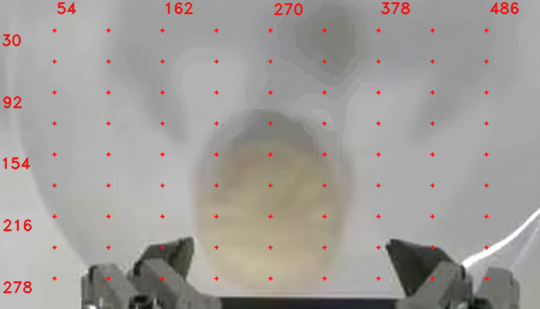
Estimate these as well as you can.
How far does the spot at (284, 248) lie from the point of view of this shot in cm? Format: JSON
{"estimate_cm": 30.2}
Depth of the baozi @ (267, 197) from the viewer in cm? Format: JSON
{"estimate_cm": 29.8}
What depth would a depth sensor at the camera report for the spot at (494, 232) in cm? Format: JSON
{"estimate_cm": 32.1}
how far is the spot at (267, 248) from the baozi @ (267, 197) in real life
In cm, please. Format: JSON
{"estimate_cm": 3.0}
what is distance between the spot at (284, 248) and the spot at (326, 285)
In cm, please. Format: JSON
{"estimate_cm": 3.6}
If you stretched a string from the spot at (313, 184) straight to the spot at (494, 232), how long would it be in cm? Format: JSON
{"estimate_cm": 12.0}
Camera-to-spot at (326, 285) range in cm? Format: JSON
{"estimate_cm": 31.2}
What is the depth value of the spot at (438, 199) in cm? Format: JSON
{"estimate_cm": 31.4}
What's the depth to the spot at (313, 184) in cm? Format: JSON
{"estimate_cm": 30.2}
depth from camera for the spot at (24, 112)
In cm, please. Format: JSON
{"estimate_cm": 27.9}
